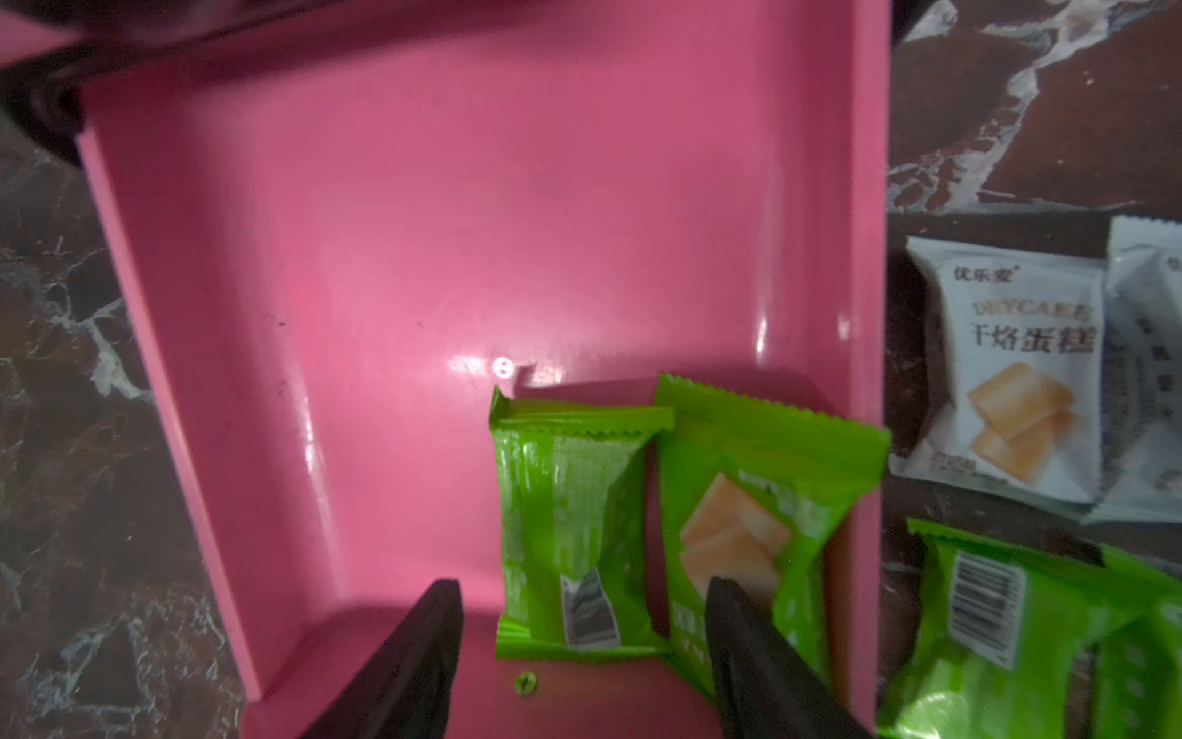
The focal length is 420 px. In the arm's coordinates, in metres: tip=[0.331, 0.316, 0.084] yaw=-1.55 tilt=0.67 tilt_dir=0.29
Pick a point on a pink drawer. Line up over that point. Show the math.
Pink drawer: pixel (446, 223)
Spot straight below the gripper: (593, 582)
Error right in the picture: about -0.040 m
Error up in the picture: about 0.090 m
Picture right, in the arm's axes = (cos(yaw), sin(yaw)) = (cos(-1.55), sin(-1.55)) = (0.021, -1.000)
Picture up, in the arm's axes = (-sin(yaw), cos(yaw)) = (1.000, 0.021)
Move = error right * picture right + error up * picture up = -0.040 * (0.021, -1.000) + 0.090 * (1.000, 0.021) = (0.089, 0.042) m
Goal = tip + move = (0.331, 0.316) + (0.089, 0.042) = (0.420, 0.358) m
Length of the move = sqrt(0.089^2 + 0.042^2) = 0.098 m
Lined up before the move (within 0.02 m)? 0.098 >= 0.02, so no
